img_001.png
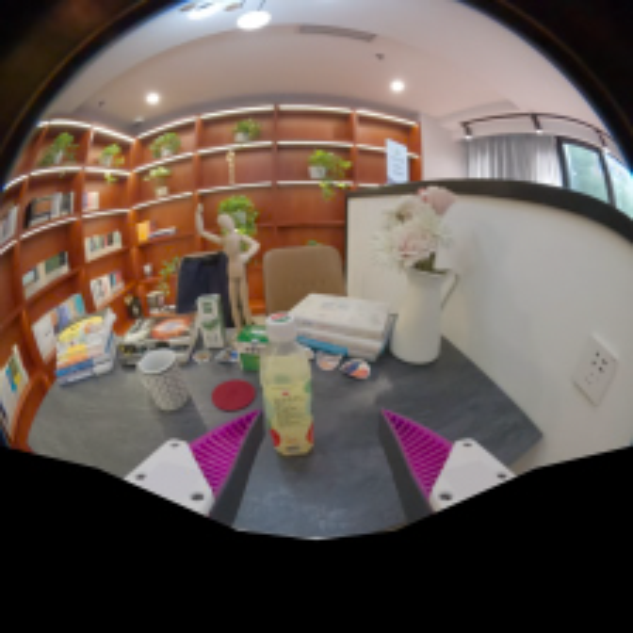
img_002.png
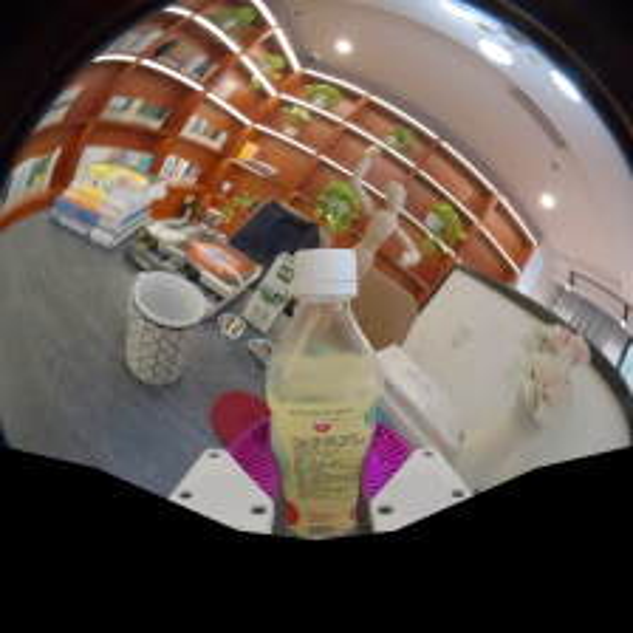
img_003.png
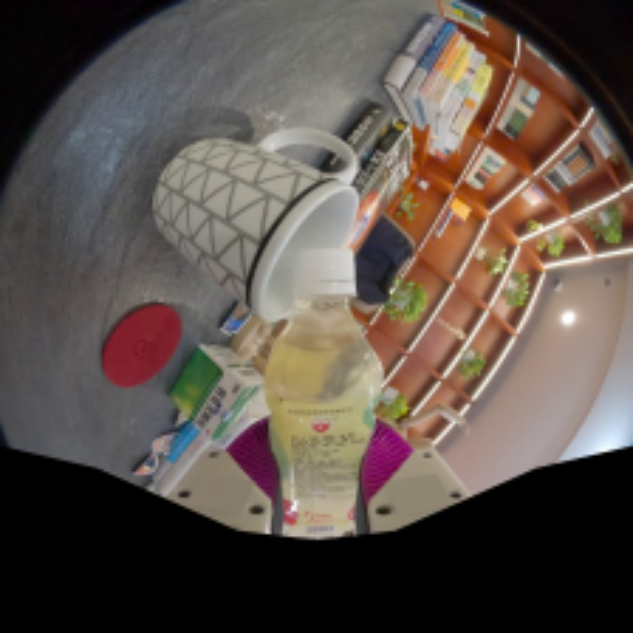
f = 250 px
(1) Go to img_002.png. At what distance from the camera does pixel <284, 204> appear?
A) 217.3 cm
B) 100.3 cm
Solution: B)
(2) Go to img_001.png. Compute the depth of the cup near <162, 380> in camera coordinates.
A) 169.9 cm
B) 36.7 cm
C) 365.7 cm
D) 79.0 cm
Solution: B)
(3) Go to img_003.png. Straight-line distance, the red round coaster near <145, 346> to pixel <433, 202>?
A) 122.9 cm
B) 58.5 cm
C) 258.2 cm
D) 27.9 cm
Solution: C)
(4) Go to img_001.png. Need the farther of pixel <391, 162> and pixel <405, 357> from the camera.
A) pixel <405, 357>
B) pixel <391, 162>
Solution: B)
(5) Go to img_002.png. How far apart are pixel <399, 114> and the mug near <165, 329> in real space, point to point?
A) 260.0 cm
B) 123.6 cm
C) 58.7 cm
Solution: A)
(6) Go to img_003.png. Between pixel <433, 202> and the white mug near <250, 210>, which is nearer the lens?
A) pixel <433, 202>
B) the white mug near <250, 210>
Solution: B)
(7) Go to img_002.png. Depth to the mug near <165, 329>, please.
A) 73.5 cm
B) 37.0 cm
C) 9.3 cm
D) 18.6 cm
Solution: D)
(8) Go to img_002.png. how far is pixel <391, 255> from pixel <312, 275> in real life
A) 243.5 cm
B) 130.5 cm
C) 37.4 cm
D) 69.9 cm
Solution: A)
